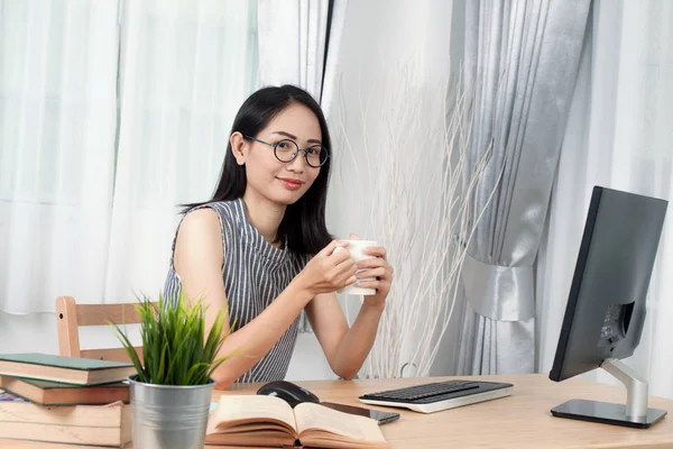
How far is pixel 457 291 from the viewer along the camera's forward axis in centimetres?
312

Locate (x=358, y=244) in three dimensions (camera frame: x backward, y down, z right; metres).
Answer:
(-1.50, 0.04, 0.04)

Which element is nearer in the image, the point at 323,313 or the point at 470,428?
the point at 470,428

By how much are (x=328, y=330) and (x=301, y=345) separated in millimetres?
1059

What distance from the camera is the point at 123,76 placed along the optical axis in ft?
8.94

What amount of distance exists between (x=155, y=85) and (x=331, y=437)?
198 cm

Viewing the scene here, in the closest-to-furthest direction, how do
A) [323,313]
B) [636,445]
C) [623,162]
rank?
[636,445] → [323,313] → [623,162]

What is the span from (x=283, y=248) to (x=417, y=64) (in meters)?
1.31

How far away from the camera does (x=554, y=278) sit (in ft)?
9.10

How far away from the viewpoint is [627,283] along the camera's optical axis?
1.51 m

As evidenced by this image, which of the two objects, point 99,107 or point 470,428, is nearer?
point 470,428

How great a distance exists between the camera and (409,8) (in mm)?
3166

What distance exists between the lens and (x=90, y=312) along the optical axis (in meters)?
1.80

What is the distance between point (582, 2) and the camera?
2654 mm

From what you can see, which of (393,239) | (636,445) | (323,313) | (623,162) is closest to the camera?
(636,445)

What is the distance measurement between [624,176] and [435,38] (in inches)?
39.4

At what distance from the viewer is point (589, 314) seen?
1.40 meters

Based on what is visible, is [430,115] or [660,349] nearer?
[660,349]

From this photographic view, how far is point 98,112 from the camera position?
105 inches

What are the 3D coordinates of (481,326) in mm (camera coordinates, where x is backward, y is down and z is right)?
(-2906, 369, 527)

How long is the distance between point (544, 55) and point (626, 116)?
385mm

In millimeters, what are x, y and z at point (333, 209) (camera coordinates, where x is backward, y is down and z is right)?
(-3074, -58, -11)

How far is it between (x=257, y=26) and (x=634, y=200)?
1.81m
